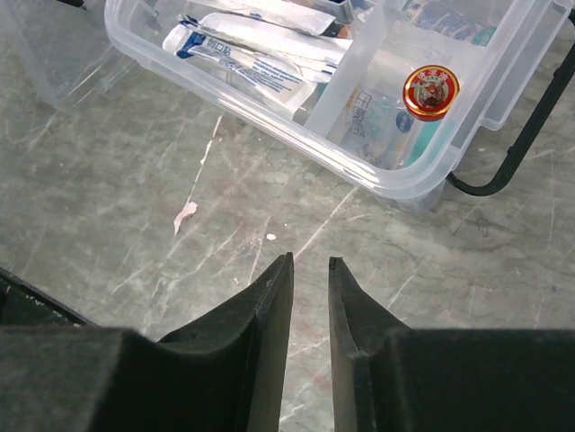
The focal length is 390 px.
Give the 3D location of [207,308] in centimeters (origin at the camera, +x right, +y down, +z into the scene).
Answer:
(-6.5, 7.6, 33.0)

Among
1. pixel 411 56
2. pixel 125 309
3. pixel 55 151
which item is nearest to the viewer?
pixel 411 56

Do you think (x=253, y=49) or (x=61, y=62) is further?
(x=61, y=62)

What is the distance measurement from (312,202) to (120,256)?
0.607ft

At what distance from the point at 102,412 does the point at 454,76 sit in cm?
18.5

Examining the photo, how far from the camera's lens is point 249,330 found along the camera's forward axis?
7.8 cm

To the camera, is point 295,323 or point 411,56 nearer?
point 411,56

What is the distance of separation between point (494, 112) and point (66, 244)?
0.38m

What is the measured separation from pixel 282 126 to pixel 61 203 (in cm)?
30.3

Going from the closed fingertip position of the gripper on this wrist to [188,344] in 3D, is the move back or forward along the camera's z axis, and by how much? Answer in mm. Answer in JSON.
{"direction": "back", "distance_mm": 78}

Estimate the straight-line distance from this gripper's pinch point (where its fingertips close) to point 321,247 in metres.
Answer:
0.15

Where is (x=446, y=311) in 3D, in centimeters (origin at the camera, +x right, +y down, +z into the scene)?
(11.2, 6.7, 26.5)

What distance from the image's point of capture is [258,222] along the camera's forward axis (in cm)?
32.2

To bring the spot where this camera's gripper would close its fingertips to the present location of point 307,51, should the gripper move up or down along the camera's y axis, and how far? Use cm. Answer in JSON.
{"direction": "up", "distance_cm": 9.7}

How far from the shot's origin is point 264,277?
118 millimetres

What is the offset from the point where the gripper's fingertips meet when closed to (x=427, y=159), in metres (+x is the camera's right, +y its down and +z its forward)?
(0.050, -0.042, 0.011)

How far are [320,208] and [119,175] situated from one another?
197 mm

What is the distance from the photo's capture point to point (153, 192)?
0.36 metres

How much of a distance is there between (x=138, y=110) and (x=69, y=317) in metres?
0.20

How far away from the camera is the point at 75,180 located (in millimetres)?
393

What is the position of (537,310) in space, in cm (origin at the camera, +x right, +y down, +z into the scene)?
(16.7, 6.3, 24.5)

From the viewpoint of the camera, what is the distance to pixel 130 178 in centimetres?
37.1

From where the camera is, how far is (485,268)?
259mm

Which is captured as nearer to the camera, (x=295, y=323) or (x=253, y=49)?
(x=253, y=49)

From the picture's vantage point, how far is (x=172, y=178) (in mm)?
355

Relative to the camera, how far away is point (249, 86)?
19.8 centimetres

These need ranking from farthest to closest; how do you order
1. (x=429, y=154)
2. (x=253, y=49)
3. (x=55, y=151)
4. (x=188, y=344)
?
(x=55, y=151) > (x=253, y=49) > (x=429, y=154) > (x=188, y=344)
